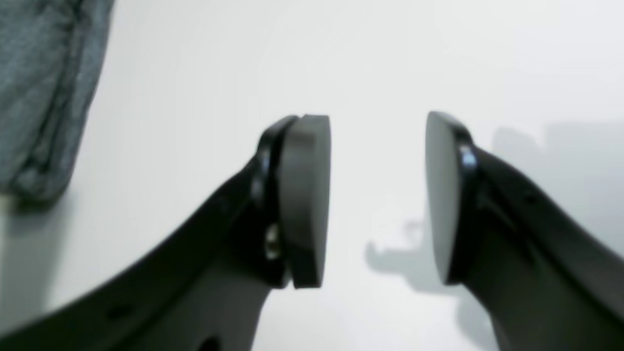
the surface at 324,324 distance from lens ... 23.3 cm
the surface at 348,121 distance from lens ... 24.6 cm
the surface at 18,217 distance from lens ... 32.4 cm
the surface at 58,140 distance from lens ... 32.0 cm
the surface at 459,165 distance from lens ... 8.1 cm
